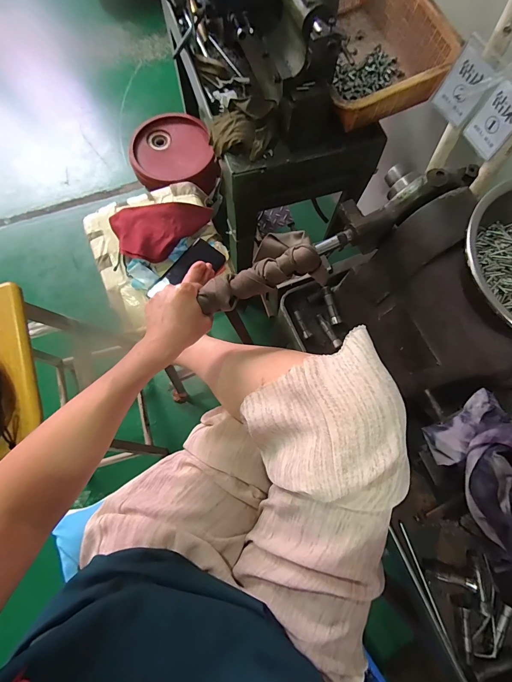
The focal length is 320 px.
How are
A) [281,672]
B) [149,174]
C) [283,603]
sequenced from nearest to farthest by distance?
[281,672] < [283,603] < [149,174]

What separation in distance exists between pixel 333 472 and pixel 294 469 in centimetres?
4.3

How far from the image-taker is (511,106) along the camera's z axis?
433mm

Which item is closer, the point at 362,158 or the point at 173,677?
the point at 173,677

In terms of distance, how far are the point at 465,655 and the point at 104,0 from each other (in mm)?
2900

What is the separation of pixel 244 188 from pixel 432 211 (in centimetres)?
46.2

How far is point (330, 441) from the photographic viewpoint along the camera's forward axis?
0.30 metres

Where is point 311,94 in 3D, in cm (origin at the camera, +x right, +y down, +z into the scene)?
(11.0, -48.4, 63.7)

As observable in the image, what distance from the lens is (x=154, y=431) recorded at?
121.9cm

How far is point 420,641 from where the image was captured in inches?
37.04

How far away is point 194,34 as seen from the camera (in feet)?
2.59

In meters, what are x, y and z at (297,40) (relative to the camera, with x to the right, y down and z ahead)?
(0.077, -0.557, 0.602)

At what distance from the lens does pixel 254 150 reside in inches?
27.07

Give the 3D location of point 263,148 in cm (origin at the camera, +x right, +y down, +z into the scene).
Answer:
(1.6, -40.8, 68.7)

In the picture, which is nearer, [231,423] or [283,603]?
[283,603]

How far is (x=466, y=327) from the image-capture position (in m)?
0.38

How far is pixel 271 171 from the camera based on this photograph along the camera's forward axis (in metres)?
0.72

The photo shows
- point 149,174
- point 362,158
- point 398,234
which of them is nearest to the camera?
point 398,234

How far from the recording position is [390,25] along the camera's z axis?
782mm

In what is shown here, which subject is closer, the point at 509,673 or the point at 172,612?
the point at 172,612

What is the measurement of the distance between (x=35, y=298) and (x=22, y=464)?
134.1 centimetres

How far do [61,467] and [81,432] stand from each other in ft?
0.11

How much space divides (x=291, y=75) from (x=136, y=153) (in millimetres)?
704
